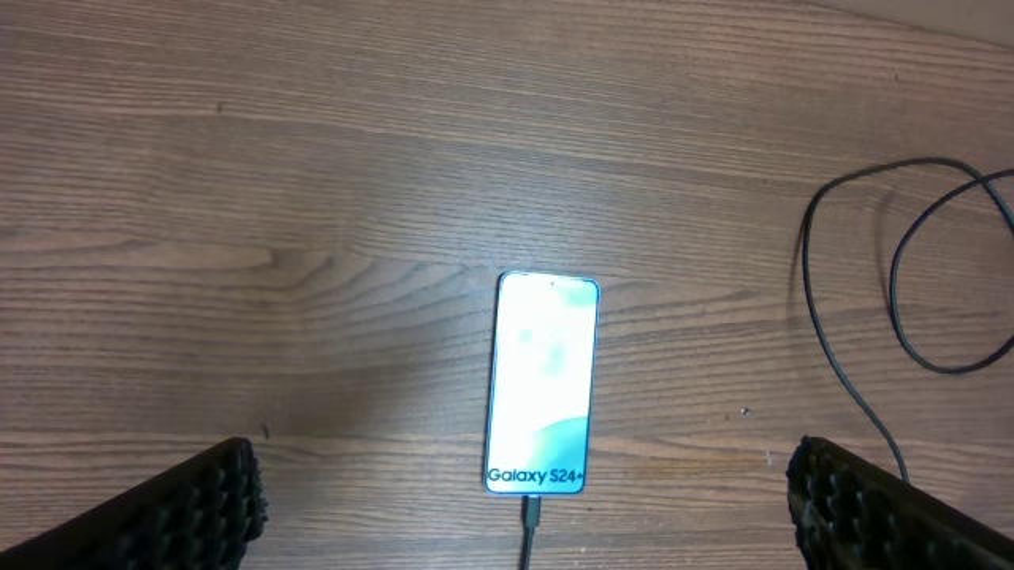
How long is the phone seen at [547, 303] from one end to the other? around 15.8 cm
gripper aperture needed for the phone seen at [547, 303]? Around 7.3 cm across.
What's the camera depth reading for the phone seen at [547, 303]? Roughly 37.4 cm from the viewpoint.
